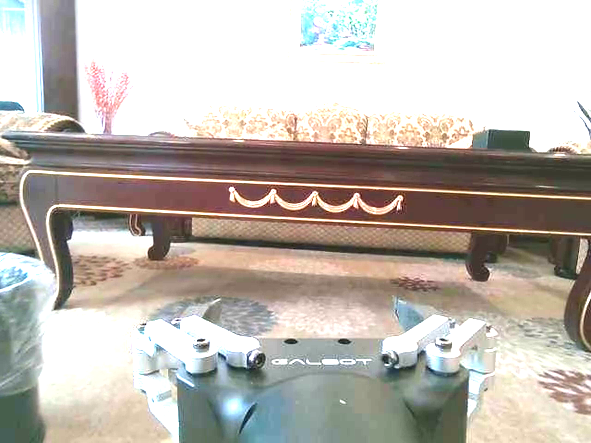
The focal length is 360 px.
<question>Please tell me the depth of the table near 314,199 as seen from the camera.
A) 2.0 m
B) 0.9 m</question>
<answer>B) 0.9 m</answer>
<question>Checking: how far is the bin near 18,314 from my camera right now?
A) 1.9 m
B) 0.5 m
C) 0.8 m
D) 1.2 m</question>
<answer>B) 0.5 m</answer>
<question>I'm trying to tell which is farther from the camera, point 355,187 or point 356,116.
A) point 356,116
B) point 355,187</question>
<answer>A) point 356,116</answer>
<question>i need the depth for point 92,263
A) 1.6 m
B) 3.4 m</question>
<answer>A) 1.6 m</answer>
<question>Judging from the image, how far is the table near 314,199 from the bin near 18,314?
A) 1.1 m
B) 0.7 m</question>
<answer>B) 0.7 m</answer>
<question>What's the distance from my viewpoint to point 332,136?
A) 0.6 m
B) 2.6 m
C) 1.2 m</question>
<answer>B) 2.6 m</answer>
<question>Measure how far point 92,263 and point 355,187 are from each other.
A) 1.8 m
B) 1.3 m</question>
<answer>B) 1.3 m</answer>
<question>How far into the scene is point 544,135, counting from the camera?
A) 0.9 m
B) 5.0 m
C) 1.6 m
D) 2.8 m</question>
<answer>D) 2.8 m</answer>
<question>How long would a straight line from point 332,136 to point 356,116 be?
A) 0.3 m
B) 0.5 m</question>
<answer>A) 0.3 m</answer>
